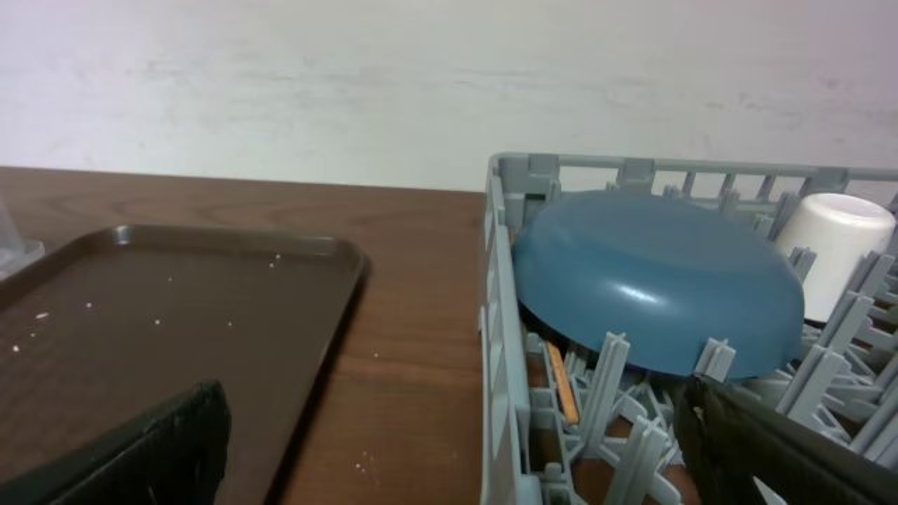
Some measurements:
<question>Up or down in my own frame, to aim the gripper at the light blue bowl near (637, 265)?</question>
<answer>down</answer>
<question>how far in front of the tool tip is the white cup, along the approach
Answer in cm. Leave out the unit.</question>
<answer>24</answer>
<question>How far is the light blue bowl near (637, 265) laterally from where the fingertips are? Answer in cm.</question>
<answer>11 right</answer>
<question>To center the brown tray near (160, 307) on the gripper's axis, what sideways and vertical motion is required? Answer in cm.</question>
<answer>24 left and 13 down</answer>
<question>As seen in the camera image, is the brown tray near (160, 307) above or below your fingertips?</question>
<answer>above</answer>
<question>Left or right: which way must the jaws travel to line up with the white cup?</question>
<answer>right</answer>
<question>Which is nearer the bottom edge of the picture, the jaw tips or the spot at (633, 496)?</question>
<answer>the spot at (633, 496)</answer>
